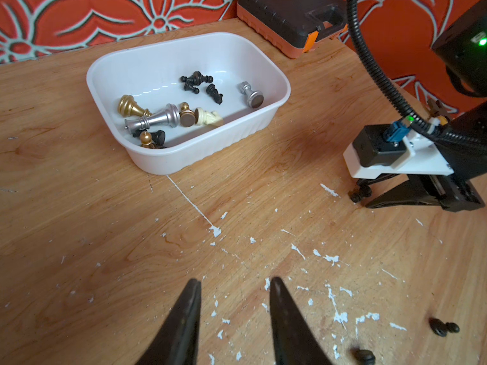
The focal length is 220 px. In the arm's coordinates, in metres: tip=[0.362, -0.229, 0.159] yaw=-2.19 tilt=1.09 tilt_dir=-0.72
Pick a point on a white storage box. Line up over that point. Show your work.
White storage box: at (143, 71)
Where the gripper would land: (206, 309)
Gap right in the picture ≈ -0.111 m
Gap up in the picture ≈ 0.268 m
Picture right, in the arm's axes = (cos(yaw), sin(yaw)) = (cos(-2.19), sin(-2.19)) = (-0.580, -0.814)
Picture up, in the arm's axes = (-sin(yaw), cos(yaw)) = (0.814, -0.580)
Move = gap right * picture right + gap up * picture up = -0.111 * (-0.580, -0.814) + 0.268 * (0.814, -0.580) = (0.283, -0.065) m
New position = tip + move = (0.362, -0.229) + (0.283, -0.065) = (0.645, -0.294) m
Length of the move = sqrt(0.283^2 + (-0.065)^2) = 0.290 m
Already lined up (within 0.02 m)? 0.290 >= 0.02, so no
